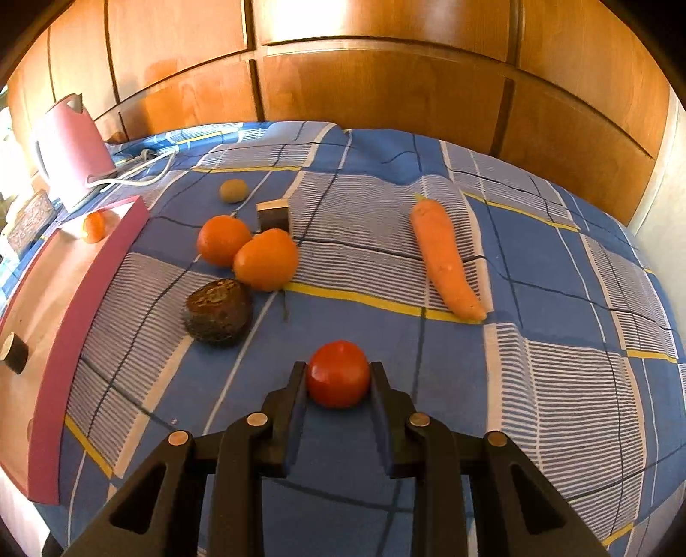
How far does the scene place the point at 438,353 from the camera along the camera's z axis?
0.444 feet

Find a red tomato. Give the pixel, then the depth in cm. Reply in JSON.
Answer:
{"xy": [338, 374], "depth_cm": 10.8}

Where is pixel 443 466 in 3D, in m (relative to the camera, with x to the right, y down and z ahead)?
(0.028, 0.044, 0.055)

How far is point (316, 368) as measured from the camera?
0.365 feet

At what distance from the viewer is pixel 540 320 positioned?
14.7 cm

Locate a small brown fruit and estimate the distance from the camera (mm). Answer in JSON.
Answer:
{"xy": [233, 189], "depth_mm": 229}

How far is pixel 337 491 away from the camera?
3.61 inches

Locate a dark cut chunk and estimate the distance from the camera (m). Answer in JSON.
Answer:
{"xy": [273, 216], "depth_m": 0.175}

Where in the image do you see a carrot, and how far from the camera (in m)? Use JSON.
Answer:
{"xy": [443, 258], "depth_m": 0.158}

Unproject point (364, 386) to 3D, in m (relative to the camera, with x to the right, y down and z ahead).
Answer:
(0.012, 0.038, 0.110)

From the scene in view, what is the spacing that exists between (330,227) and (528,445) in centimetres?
20.2

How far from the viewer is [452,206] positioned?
201 millimetres

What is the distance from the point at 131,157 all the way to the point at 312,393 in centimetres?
67.5

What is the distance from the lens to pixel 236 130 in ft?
1.22

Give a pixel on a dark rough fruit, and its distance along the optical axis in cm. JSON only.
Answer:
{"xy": [218, 309], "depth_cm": 13.2}

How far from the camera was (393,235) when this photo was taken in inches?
7.84

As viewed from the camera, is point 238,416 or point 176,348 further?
point 176,348

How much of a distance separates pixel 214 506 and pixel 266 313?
0.397 feet

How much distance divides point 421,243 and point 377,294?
4.9 cm

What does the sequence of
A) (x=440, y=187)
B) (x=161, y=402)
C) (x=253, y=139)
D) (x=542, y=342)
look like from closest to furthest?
(x=161, y=402), (x=542, y=342), (x=440, y=187), (x=253, y=139)

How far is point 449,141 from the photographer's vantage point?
1.094 ft

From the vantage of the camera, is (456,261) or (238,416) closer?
(238,416)
